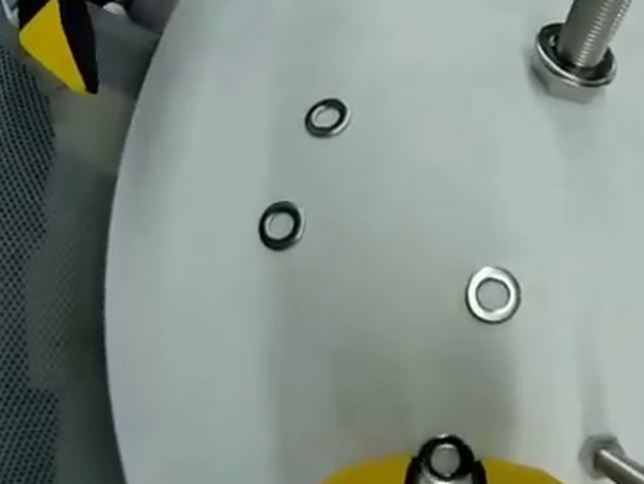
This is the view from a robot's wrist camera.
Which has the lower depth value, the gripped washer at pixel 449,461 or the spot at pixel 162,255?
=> the gripped washer at pixel 449,461
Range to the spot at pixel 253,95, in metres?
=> approx. 0.17 metres
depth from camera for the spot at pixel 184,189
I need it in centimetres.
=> approx. 17 centimetres
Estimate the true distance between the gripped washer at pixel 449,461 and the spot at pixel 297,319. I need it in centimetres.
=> approx. 7 centimetres
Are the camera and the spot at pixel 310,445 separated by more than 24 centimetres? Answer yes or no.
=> no
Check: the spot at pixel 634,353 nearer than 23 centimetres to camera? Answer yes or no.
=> yes
